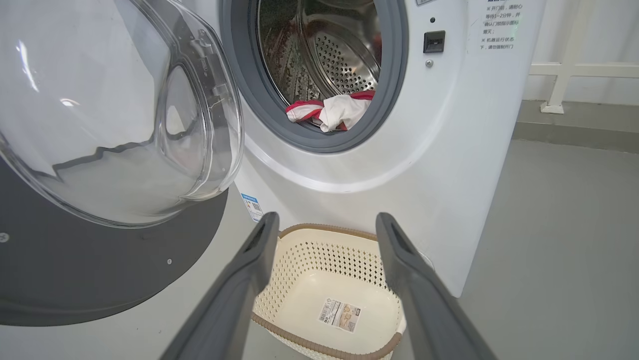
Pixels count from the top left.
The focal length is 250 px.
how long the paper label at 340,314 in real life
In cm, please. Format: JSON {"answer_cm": 8.4}
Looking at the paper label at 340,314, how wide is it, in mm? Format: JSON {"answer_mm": 52}
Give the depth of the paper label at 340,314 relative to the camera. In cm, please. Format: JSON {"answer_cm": 53.8}
